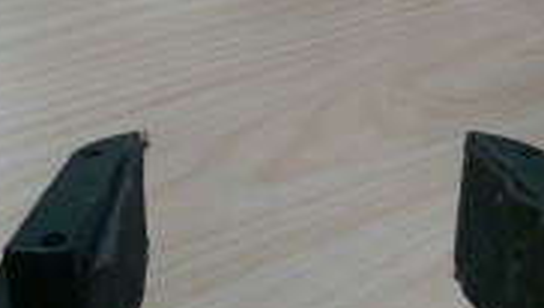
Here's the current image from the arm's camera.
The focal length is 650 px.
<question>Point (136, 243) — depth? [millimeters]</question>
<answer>92 mm</answer>
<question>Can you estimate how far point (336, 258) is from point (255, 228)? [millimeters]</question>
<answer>26 mm</answer>
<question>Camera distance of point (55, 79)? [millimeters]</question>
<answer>239 mm</answer>
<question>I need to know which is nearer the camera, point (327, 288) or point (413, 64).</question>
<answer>point (327, 288)</answer>
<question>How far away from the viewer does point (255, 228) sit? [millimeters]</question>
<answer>200 mm</answer>
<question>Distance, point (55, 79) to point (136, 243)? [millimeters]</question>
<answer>164 mm</answer>
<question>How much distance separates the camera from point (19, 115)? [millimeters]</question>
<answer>221 mm</answer>
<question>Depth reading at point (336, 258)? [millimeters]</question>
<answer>196 mm</answer>
